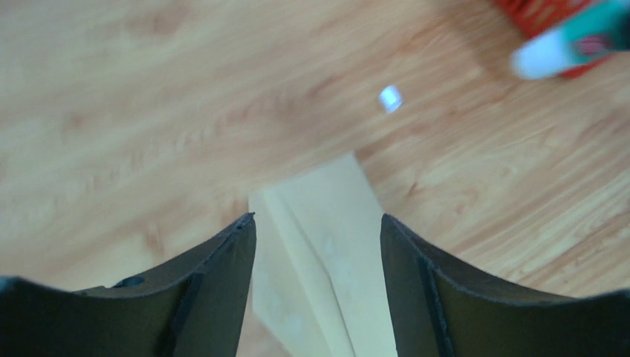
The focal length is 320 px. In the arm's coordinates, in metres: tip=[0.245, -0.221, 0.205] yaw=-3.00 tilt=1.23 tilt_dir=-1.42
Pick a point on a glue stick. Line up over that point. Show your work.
Glue stick: pixel (565, 44)
Spot straight below the gripper: (320, 261)
Error right in the picture ≈ 0.098 m
Error up in the picture ≈ 0.061 m
Picture right, in the arm's axes = (cos(yaw), sin(yaw)) = (cos(-3.00), sin(-3.00)) = (-0.990, -0.141)
Picture up, in the arm's axes = (-sin(yaw), cos(yaw)) = (0.141, -0.990)
Move = error right × picture right + error up × picture up = 0.098 × (-0.990, -0.141) + 0.061 × (0.141, -0.990) = (-0.088, -0.074) m
Target = tip + move = (0.245, -0.221) + (-0.088, -0.074) = (0.157, -0.295) m
Length of the move = √((-0.088)² + (-0.074)²) = 0.115 m
Lined up before moving (within 0.02 m)? 0.115 ≥ 0.02, so no
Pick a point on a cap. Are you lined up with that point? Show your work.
Cap: pixel (388, 97)
Spot straight below the gripper: (320, 261)
Error right in the picture ≈ 0.077 m
Error up in the picture ≈ 0.183 m
Picture right, in the arm's axes = (cos(yaw), sin(yaw)) = (cos(-3.00), sin(-3.00)) = (-0.990, -0.141)
Picture up, in the arm's axes = (-sin(yaw), cos(yaw)) = (0.141, -0.990)
Move = error right × picture right + error up × picture up = 0.077 × (-0.990, -0.141) + 0.183 × (0.141, -0.990) = (-0.050, -0.192) m
Target = tip + move = (0.245, -0.221) + (-0.050, -0.192) = (0.195, -0.413) m
Length of the move = √((-0.050)² + (-0.192)²) = 0.198 m
Lined up (within 0.02 m)? 0.198 ≥ 0.02, so no
